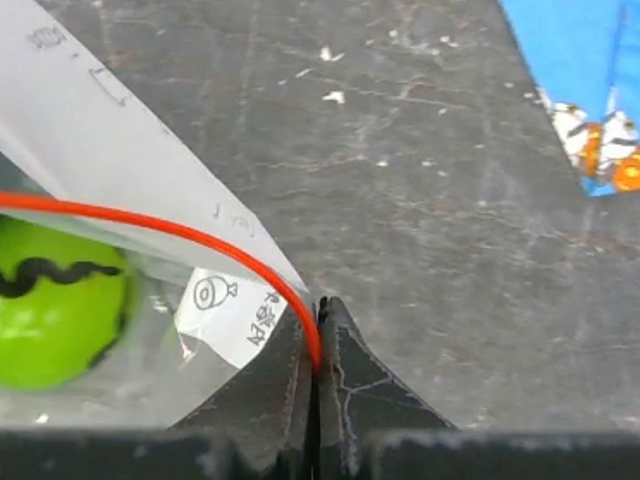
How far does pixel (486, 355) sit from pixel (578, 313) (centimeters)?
6.4
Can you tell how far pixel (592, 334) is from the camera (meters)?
0.401
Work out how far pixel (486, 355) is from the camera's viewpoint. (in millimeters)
389
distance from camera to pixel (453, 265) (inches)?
15.2
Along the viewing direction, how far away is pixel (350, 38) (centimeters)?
38.2
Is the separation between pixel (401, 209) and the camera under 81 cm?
yes
